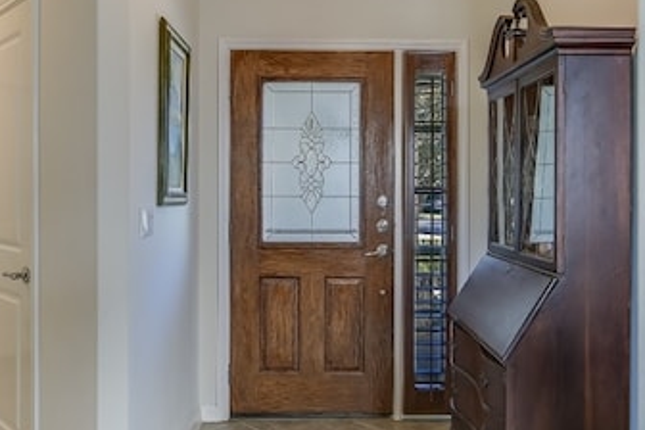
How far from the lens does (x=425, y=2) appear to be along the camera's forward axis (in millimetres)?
3246

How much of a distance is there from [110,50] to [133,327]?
100cm

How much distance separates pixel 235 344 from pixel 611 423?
2.09 metres

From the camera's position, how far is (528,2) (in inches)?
80.5

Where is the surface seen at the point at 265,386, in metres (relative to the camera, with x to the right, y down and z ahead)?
(-0.33, 1.00, 3.34)

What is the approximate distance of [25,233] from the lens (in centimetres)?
233

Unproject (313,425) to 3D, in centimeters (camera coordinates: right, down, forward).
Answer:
(-4, 118, 324)

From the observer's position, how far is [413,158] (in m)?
3.26

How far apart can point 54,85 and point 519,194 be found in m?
1.80

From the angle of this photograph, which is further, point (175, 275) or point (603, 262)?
point (175, 275)

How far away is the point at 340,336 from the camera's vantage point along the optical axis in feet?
10.9

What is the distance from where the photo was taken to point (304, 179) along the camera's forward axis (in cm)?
331

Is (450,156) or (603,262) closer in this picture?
(603,262)

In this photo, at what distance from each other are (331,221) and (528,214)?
142 cm

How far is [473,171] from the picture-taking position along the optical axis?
3246 millimetres

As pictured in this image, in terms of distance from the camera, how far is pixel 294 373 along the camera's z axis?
3.33 m

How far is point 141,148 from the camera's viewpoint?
2219mm

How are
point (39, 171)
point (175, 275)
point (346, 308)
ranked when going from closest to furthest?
point (39, 171)
point (175, 275)
point (346, 308)

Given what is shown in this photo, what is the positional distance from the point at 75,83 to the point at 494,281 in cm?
173

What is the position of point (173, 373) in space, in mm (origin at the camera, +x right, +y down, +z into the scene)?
(-708, 755, 2755)

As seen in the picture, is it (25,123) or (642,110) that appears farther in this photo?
(25,123)

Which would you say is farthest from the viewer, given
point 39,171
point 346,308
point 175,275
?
point 346,308

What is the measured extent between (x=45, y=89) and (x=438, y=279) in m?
2.24
